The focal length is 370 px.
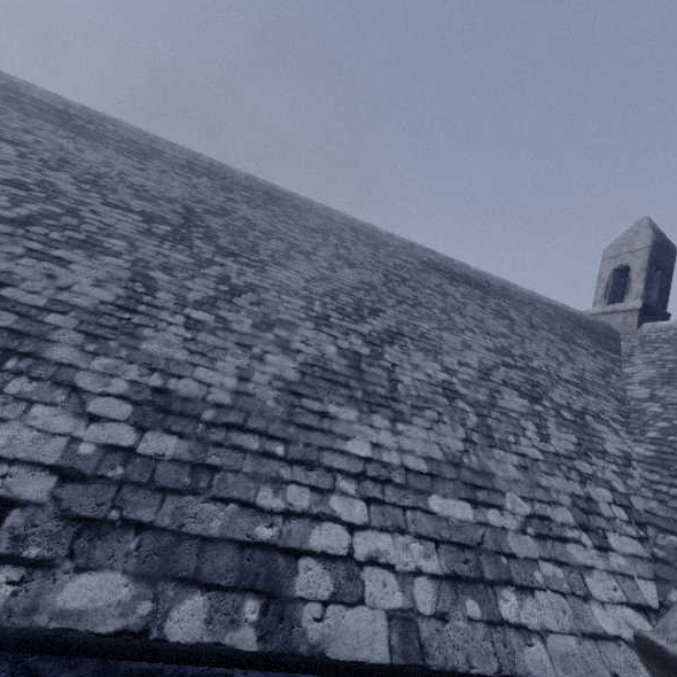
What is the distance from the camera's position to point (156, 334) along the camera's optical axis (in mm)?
4066

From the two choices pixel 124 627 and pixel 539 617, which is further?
pixel 539 617

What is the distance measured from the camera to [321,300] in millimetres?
5963

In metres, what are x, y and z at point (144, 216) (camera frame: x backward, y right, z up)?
(-5.94, -3.10, 1.95)

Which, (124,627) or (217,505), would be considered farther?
(217,505)

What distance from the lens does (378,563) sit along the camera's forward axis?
3.11m

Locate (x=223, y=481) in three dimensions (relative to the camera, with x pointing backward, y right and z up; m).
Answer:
(-3.13, -0.98, -1.22)

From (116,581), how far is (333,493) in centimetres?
175

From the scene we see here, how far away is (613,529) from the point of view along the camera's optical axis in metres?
4.56

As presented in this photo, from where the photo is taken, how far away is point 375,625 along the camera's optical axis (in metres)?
2.73

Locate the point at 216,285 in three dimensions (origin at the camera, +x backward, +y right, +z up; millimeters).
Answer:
(-5164, -1701, 743)

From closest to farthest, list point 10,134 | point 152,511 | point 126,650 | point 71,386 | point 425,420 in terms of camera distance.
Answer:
1. point 126,650
2. point 152,511
3. point 71,386
4. point 425,420
5. point 10,134

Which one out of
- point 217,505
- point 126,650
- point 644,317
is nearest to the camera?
point 126,650

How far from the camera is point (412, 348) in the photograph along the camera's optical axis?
593 centimetres

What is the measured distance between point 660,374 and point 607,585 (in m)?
6.31

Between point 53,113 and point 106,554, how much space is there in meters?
9.36

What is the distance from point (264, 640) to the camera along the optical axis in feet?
7.90

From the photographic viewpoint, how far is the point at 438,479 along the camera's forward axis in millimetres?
4075

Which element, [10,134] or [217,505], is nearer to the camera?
[217,505]

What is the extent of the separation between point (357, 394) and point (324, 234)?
16.2 ft

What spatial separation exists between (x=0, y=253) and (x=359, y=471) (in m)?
4.54

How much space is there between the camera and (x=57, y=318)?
12.2ft

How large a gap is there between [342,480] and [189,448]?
1.46 m
